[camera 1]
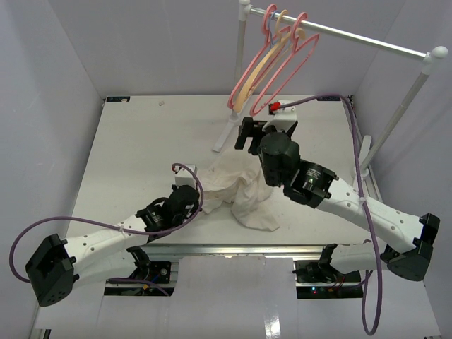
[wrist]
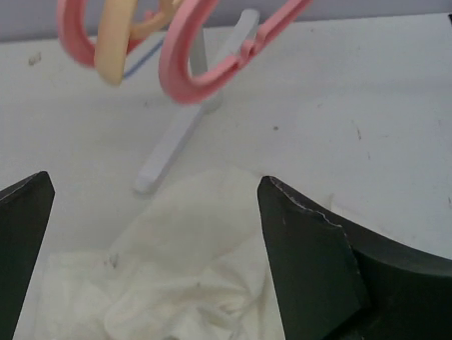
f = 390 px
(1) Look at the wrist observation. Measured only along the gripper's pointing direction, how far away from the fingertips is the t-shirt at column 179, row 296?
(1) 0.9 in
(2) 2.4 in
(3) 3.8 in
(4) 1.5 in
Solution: 2
